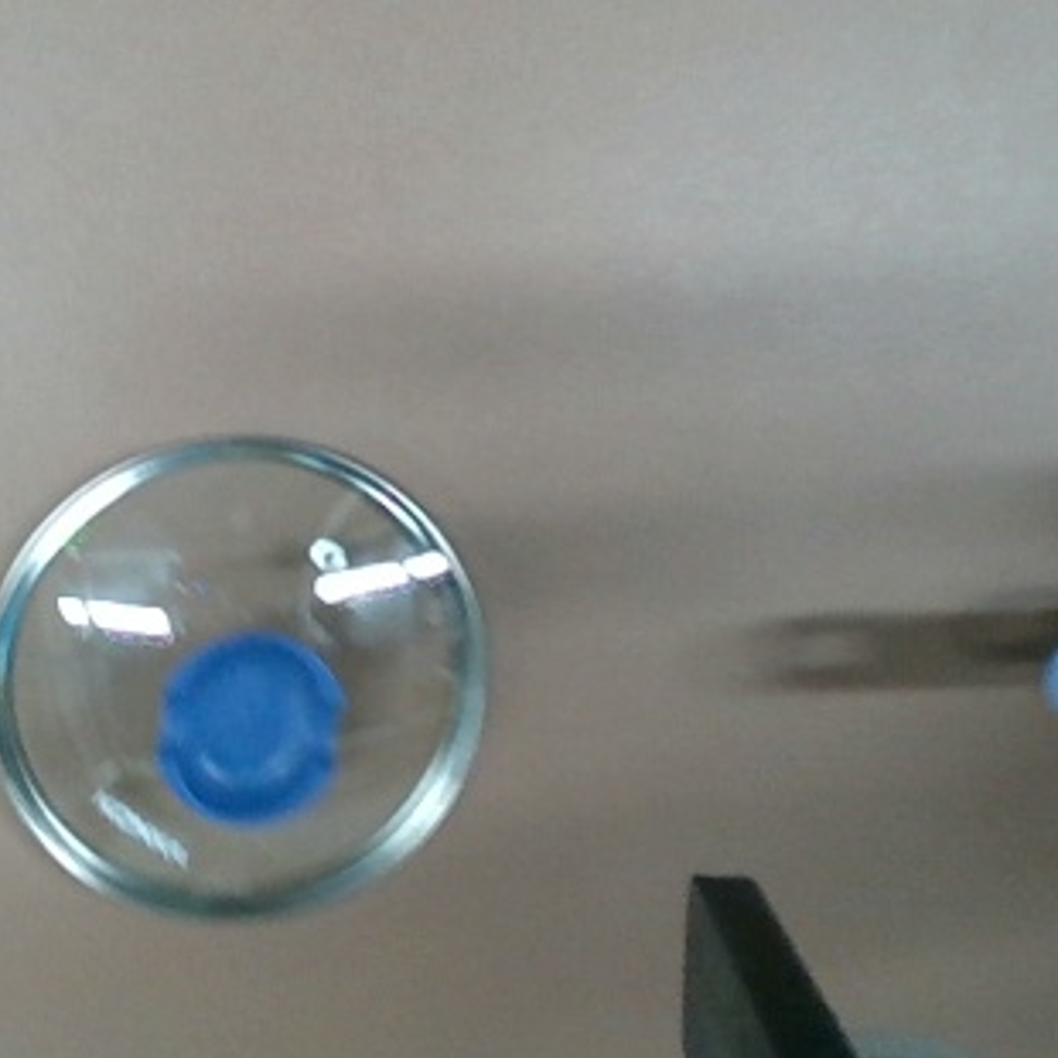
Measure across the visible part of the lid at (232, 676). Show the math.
Physical size ≈ 16.9 cm
Endpoints: (232, 441), (232, 912)
Size in pixels = 912 − 441 = 471 px
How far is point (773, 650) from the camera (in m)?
0.50
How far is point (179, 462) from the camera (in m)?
0.45
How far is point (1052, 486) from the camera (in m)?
0.52
